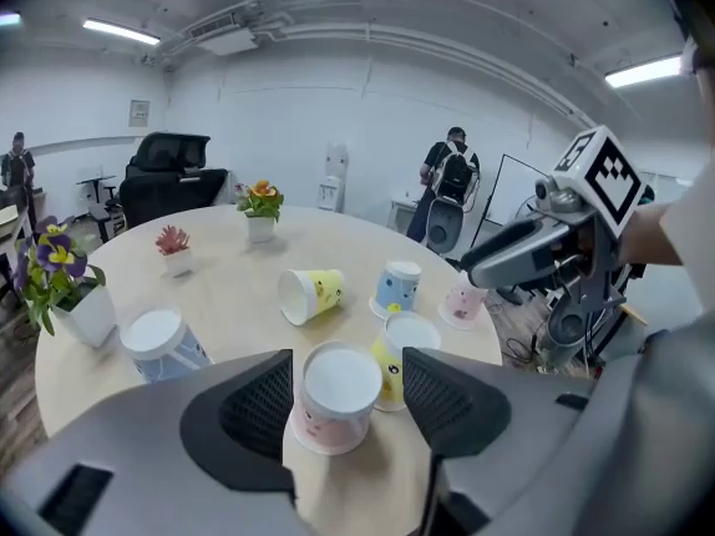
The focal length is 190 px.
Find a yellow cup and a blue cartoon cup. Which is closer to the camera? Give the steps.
Yellow cup: pixel (307, 294), depth ≈ 21.6 cm
Blue cartoon cup: pixel (397, 283), depth ≈ 26.2 cm
Compare the depths: 21.6 < 26.2
Closer to the camera: yellow cup
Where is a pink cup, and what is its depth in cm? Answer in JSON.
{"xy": [461, 304], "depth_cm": 27.8}
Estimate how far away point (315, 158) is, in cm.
250.3
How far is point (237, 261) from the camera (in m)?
0.355
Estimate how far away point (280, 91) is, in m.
2.198
